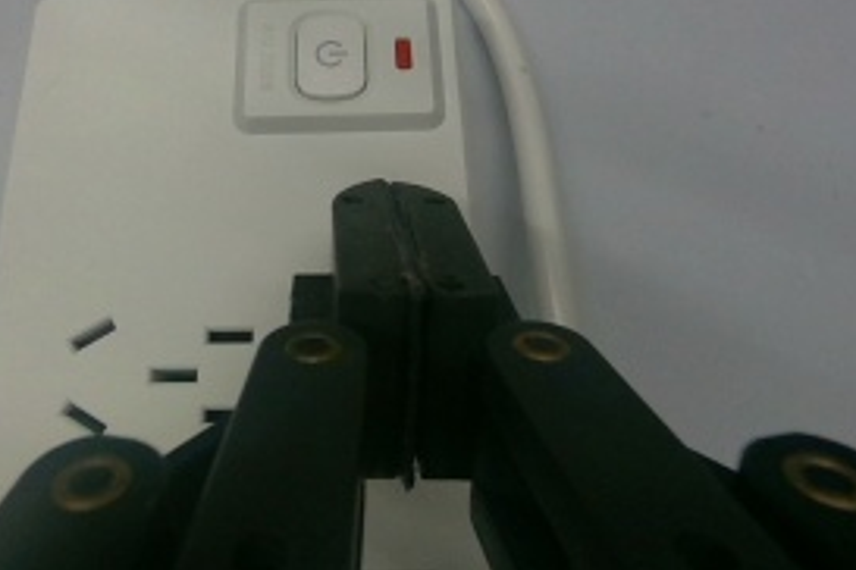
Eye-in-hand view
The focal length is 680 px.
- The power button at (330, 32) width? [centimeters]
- about 1.3 cm
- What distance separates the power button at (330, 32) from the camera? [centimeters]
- about 13.1 cm
